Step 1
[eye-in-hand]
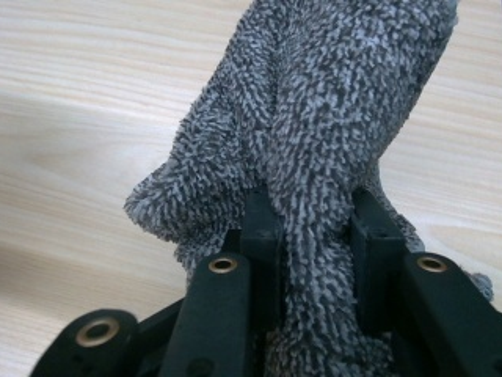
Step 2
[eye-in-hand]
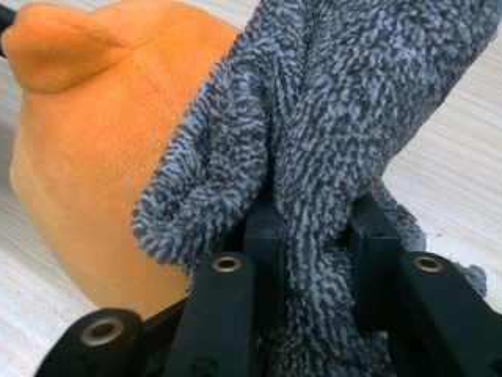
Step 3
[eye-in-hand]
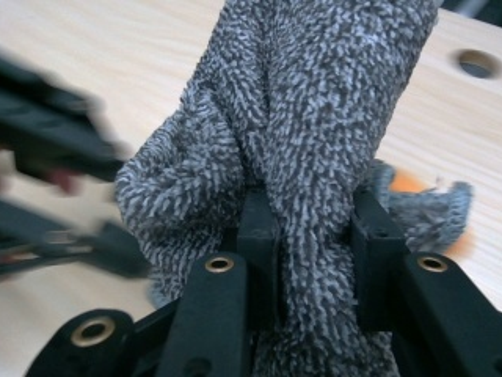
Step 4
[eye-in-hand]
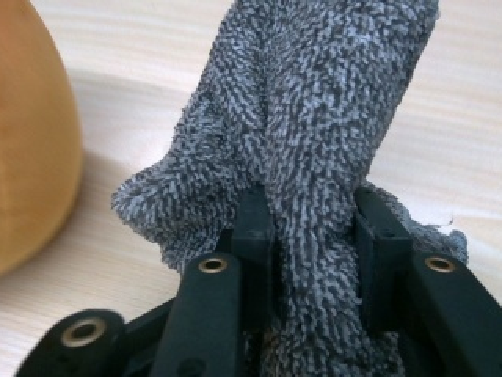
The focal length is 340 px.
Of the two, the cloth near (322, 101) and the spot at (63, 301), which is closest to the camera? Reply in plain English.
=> The closer one is the cloth near (322, 101).
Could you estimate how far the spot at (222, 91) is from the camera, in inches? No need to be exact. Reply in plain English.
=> Approximately 4 inches.
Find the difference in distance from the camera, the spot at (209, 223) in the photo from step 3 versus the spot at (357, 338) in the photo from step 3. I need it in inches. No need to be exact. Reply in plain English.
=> 1 inch, approximately.
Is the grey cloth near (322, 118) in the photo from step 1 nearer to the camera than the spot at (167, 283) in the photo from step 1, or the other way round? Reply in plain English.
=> The grey cloth near (322, 118) in the photo from step 1 is the nearer one.
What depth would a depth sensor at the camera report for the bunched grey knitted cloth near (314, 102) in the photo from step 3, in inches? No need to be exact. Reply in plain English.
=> 3 inches, roughly.
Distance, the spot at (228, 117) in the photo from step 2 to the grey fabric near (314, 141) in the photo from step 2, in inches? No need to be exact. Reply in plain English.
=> roughly 1 inch
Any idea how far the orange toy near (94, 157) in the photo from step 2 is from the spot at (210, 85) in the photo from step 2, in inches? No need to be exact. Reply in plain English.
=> They're about 2 inches apart.
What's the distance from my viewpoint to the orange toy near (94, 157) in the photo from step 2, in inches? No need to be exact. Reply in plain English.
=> Looks like 5 inches.
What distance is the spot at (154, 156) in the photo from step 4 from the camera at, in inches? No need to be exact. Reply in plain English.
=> I'd say 8 inches.
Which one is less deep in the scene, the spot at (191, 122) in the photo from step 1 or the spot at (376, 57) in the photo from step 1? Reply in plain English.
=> The spot at (376, 57) in the photo from step 1 is the nearer one.
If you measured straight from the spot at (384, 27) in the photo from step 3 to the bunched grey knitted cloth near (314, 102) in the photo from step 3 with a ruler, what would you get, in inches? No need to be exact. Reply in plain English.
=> approx 1 inch
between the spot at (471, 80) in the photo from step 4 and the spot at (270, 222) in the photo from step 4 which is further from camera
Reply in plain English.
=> the spot at (471, 80) in the photo from step 4
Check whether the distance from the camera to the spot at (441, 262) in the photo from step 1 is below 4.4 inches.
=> Yes
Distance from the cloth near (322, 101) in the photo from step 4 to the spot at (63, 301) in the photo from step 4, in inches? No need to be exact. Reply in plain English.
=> Around 6 inches, point to point.
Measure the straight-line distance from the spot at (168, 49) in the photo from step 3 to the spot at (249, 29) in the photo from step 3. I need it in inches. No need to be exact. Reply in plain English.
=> Best guess: 12 inches.
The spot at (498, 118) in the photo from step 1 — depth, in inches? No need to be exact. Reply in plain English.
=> I'd say 9 inches.
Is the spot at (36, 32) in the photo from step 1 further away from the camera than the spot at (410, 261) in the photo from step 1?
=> Yes
